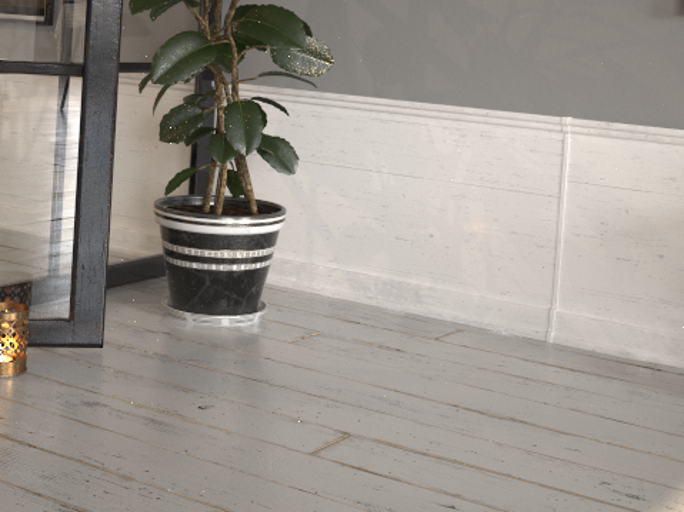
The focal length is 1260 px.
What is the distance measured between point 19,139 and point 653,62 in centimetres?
158

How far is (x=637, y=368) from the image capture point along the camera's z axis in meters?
3.22

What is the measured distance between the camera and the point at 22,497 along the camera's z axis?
2.15m

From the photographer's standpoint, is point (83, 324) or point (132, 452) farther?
point (83, 324)

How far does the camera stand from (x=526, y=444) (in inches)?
102

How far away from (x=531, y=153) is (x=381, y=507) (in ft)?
4.72

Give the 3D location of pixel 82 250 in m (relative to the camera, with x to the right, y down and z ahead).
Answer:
(-0.60, -0.01, 2.96)

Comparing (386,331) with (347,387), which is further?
(386,331)

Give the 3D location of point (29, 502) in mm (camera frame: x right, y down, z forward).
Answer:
(-511, 398, 2131)

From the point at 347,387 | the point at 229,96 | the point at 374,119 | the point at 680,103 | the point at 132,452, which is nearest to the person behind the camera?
the point at 132,452

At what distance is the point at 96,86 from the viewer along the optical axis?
289 cm

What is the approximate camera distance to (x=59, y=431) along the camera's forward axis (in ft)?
8.11

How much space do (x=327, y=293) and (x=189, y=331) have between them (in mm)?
630

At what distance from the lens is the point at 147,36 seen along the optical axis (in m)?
3.63

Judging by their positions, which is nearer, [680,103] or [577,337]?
[680,103]

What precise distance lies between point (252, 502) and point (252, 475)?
123 millimetres

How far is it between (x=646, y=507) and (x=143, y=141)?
1.93 meters

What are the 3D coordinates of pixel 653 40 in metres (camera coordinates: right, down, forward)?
(0.79, -0.55, 3.19)

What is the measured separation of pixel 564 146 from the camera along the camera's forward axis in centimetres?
335

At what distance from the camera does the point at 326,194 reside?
3766 millimetres

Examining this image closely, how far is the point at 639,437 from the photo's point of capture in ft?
8.83

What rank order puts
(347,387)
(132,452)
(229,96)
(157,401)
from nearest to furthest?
(132,452) < (157,401) < (347,387) < (229,96)

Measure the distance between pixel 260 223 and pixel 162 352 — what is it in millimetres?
448
